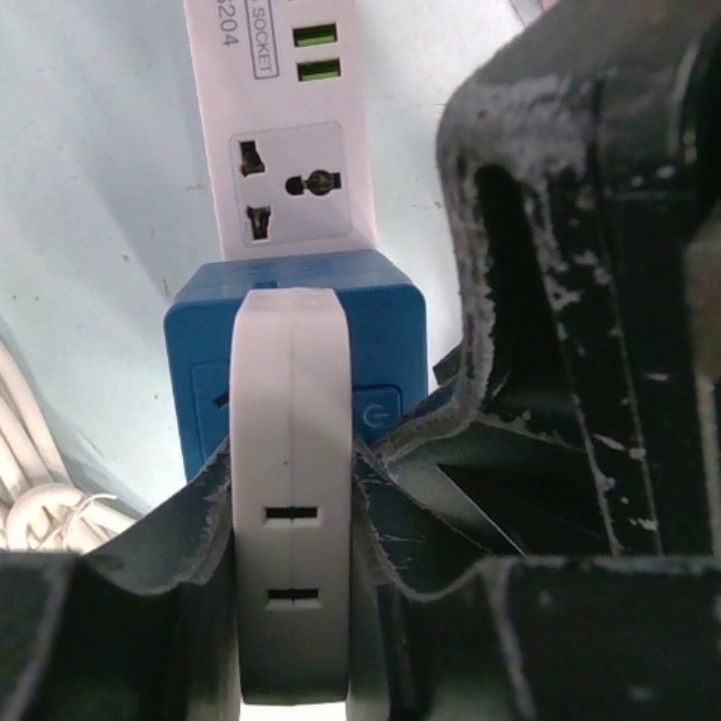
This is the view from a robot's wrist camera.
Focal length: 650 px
In the frame, is the blue plastic cube socket at x=380, y=299 left or right of the gripper jaws?
=> right
Judging by the image, which way, down or up, should the blue plastic cube socket at x=380, y=299 go to reach the white power strip at x=278, y=68?
=> up
